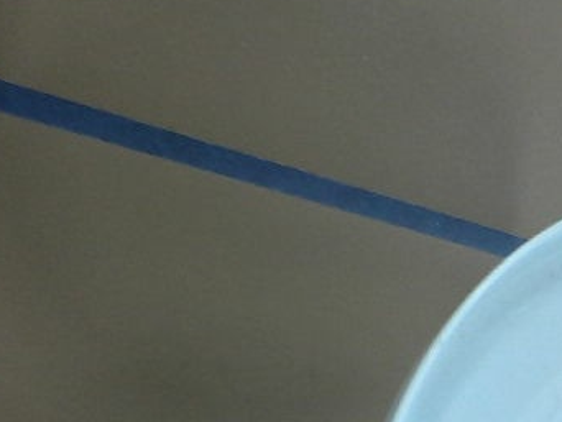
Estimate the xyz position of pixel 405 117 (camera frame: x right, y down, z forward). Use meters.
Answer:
(0.048, -0.036, 0.295)

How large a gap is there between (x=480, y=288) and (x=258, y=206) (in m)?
0.116

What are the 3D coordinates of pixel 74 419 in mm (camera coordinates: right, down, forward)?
(-69, 70, 258)

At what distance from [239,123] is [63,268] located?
0.078 meters

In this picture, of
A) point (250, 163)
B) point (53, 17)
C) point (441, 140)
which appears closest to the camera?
point (53, 17)

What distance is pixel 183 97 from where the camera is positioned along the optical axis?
267 mm

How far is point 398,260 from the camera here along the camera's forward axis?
0.970 ft

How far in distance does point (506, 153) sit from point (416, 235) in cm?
5.3

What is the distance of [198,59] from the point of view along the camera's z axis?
0.879ft

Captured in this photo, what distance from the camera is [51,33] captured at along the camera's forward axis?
252 mm

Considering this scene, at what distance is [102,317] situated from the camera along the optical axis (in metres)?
0.260

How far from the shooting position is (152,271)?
26.5 cm

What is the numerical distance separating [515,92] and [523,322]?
15.5 cm

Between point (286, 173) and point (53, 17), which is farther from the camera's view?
point (286, 173)

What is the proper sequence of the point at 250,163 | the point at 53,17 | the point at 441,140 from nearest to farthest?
the point at 53,17
the point at 250,163
the point at 441,140

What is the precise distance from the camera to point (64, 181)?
0.255 m

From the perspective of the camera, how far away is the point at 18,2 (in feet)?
0.815

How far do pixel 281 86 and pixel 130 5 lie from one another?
0.195 ft

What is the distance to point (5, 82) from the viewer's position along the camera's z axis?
248 mm

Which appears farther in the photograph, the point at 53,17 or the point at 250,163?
the point at 250,163

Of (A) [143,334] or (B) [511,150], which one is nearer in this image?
(A) [143,334]

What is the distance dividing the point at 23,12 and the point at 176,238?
8.9 centimetres

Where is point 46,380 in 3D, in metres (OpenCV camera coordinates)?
(-0.078, 0.056, 0.254)
